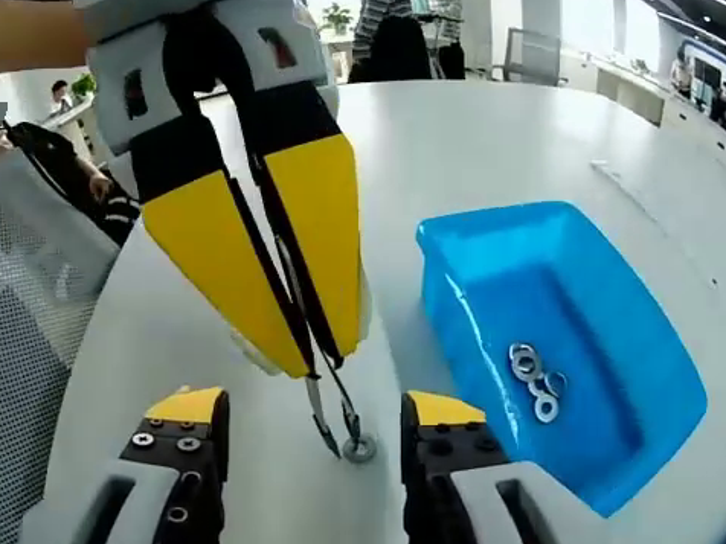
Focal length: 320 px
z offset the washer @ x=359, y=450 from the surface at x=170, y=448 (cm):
7.2
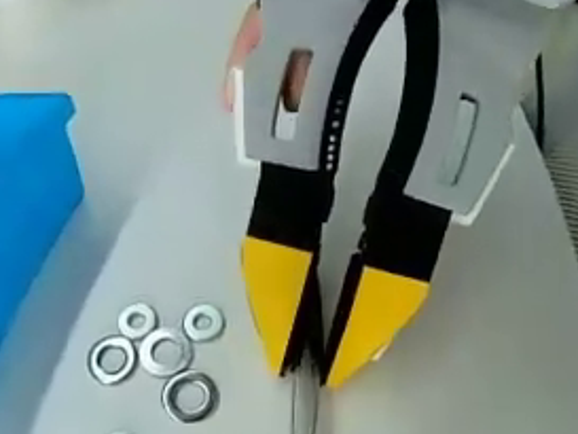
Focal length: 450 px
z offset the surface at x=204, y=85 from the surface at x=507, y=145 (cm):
16.4
